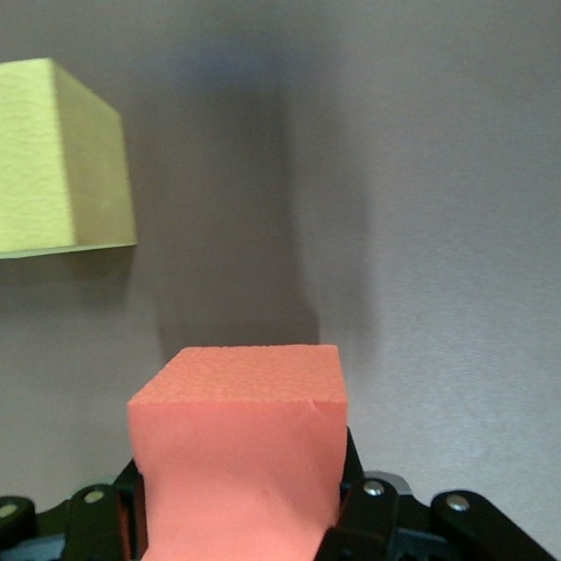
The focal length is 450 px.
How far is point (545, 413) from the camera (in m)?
0.189
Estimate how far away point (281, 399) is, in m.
0.116
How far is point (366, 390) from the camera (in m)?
0.198
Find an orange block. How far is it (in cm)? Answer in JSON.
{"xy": [237, 427], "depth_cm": 11.6}
